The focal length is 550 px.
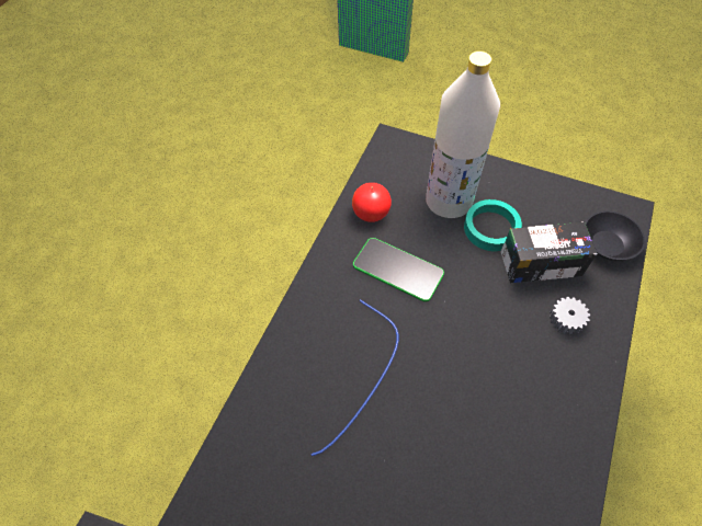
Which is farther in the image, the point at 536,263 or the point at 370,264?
the point at 370,264

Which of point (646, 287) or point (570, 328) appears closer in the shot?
point (570, 328)

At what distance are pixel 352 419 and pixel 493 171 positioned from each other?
55.1cm

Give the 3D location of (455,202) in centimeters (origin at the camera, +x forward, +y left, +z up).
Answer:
(96.8, -18.4, 10.7)

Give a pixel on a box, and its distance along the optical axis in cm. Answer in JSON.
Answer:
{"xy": [547, 252], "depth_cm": 88.0}

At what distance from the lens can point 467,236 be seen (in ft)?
3.22

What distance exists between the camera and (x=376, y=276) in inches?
36.78

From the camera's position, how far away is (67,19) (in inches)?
96.14

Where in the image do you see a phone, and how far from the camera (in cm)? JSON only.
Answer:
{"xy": [398, 269], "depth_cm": 94.1}

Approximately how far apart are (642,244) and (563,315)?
204 millimetres

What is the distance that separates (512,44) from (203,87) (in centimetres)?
128.7

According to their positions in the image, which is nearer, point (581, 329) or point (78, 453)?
point (581, 329)

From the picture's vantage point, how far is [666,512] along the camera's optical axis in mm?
1350

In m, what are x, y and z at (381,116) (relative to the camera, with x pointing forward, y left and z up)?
(2.092, -0.114, 0.555)

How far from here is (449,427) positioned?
2.643ft

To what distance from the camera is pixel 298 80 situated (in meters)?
2.21

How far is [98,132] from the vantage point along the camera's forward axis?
206.8 centimetres

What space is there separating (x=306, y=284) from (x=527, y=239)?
0.37m

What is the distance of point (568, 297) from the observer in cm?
89.0
